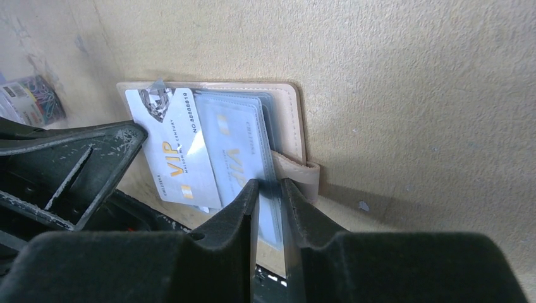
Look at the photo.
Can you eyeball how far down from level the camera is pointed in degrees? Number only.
42
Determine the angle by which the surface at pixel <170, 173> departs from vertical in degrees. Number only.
80
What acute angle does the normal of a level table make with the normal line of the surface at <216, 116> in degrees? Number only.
6
